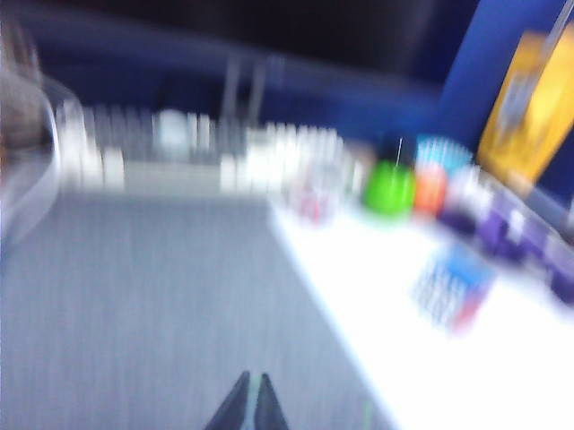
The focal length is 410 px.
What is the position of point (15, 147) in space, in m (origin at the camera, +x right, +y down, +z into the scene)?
(-0.322, -0.079, 0.472)

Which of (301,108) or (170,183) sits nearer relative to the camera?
(170,183)

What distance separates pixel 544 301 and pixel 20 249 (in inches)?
23.21

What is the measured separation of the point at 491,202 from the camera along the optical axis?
60.6cm

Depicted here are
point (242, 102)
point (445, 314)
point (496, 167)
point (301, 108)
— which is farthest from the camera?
point (496, 167)

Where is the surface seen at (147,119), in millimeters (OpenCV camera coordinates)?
(-203, -133, 564)

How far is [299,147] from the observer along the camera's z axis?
65.3cm

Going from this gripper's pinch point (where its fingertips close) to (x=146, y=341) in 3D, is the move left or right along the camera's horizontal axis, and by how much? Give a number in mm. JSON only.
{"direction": "left", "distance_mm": 97}

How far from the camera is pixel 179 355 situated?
290 millimetres

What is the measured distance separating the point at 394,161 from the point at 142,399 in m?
0.58

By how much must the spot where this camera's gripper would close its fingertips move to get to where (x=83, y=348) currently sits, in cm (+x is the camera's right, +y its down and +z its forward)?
(-13.2, 5.2, 18.0)

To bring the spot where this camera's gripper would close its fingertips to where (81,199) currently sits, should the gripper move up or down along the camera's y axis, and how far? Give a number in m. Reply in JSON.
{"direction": "up", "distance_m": 0.055}

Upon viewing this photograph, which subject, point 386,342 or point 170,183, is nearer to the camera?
point 386,342

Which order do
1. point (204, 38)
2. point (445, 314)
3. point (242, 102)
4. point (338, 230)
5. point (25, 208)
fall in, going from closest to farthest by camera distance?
point (25, 208) < point (445, 314) < point (204, 38) < point (338, 230) < point (242, 102)

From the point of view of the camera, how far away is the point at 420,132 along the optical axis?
2.898 feet

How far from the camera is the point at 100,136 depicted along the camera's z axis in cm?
51.7

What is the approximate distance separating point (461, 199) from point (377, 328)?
1.113 ft

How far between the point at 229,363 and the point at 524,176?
2.361ft

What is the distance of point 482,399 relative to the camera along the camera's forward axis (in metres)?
0.36

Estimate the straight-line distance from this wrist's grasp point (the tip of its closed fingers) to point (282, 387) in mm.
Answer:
211

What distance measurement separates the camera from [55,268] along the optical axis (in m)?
0.33

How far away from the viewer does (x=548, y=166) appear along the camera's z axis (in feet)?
2.87

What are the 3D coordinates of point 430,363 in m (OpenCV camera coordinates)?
(0.126, 0.137, 0.381)

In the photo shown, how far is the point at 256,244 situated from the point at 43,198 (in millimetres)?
216

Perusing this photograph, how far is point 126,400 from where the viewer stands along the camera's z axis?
251 millimetres

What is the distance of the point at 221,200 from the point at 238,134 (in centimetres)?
15.8

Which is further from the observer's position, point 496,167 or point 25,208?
point 496,167
